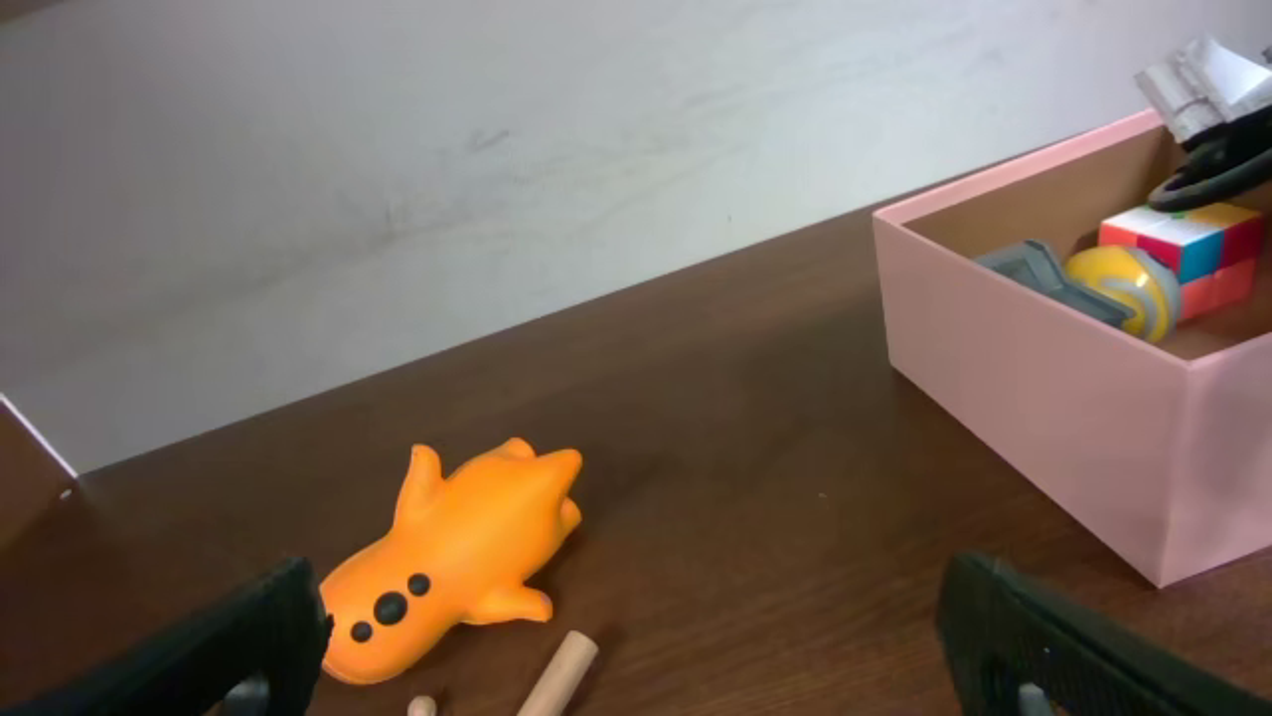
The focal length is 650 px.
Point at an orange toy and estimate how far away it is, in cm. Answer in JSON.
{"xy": [483, 524], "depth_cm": 31.0}
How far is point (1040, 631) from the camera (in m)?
0.072
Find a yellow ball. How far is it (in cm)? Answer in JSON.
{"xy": [1119, 271], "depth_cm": 32.9}
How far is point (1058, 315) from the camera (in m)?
0.237
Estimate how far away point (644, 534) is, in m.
0.347
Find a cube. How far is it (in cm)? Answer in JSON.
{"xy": [1203, 241], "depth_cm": 32.8}
